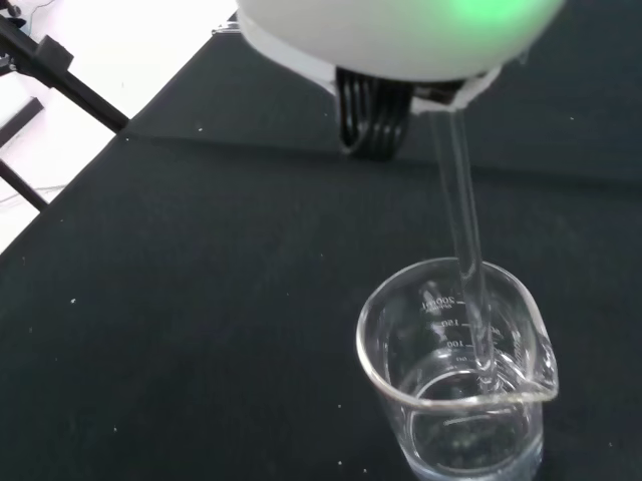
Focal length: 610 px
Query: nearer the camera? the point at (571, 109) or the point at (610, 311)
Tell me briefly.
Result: the point at (610, 311)
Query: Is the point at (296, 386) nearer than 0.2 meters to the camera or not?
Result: No
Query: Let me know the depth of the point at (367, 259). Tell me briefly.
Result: Somewhere near 0.390 meters.
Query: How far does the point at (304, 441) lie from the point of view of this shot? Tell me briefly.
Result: Around 0.318 meters.
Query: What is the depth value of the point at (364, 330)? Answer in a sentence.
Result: I'd say 0.237 meters.
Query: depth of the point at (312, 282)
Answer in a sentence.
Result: The depth is 0.390 meters.
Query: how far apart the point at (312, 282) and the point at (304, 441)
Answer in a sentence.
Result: It comes to 0.106 meters.
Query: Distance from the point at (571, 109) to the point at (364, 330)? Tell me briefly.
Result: Approximately 0.279 meters.
